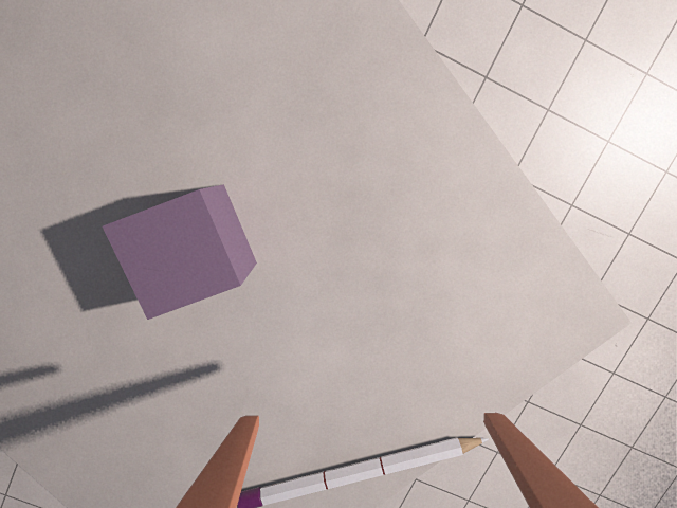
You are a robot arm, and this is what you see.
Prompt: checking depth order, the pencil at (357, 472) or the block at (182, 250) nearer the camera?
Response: block

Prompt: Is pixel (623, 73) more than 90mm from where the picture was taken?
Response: Yes

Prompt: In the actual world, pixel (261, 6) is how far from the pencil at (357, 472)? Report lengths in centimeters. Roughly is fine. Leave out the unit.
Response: 24

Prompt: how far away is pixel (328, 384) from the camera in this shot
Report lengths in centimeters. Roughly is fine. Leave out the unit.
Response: 24

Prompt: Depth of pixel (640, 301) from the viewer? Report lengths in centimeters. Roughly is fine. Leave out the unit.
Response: 23

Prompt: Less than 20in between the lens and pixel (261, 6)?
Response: Yes

